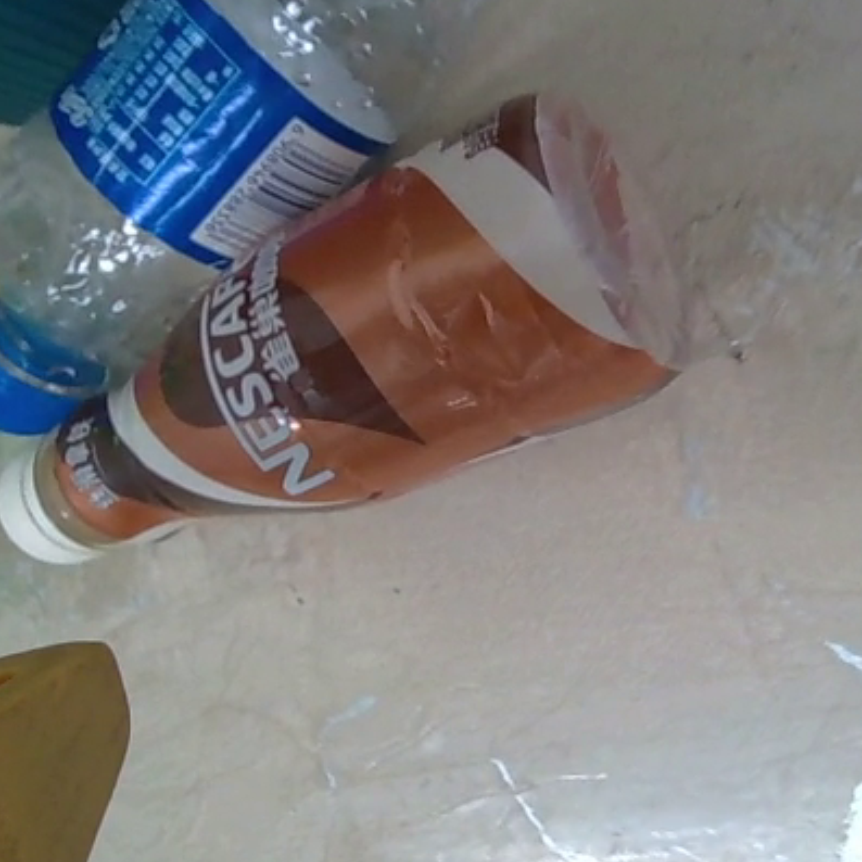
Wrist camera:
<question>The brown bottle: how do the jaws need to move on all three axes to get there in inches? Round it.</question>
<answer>Left 1 inch, up 1 inch, forward 2 inches</answer>
